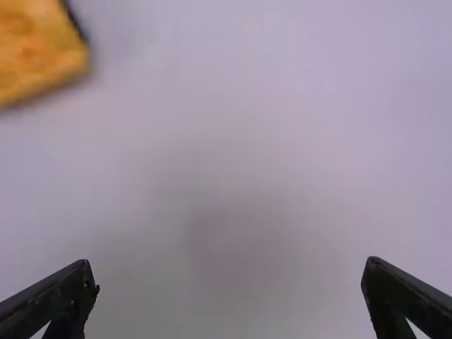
Your fingertips get to the build at [35, 53] if you move the hand 7.9 cm to the left, 6.8 cm up and 5.1 cm forward.
